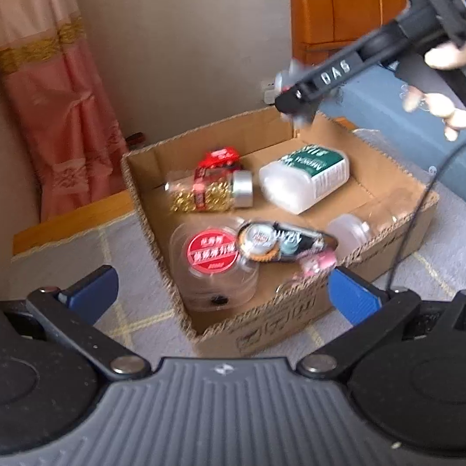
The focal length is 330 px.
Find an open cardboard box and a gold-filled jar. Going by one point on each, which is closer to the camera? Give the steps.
Open cardboard box: pixel (271, 335), depth ~ 24.1 cm
Gold-filled jar: pixel (210, 190), depth ~ 34.6 cm
Comparison: 24.1 < 34.6
Closer: open cardboard box
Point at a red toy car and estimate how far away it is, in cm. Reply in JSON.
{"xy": [221, 158], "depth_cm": 40.1}
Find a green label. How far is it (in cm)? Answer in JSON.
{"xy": [317, 159], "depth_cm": 34.1}
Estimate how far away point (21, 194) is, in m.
0.630
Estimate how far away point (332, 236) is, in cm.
27.4
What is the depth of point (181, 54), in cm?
104.8
